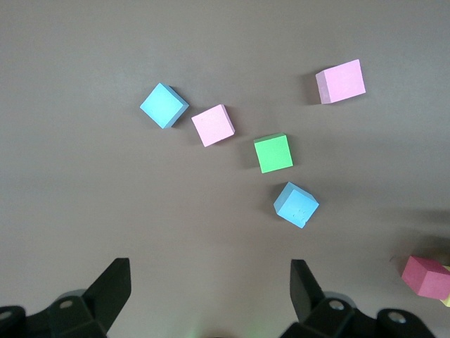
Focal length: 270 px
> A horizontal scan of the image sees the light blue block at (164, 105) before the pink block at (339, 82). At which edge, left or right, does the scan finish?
right
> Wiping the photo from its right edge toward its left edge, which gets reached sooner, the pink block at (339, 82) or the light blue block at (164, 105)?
the pink block
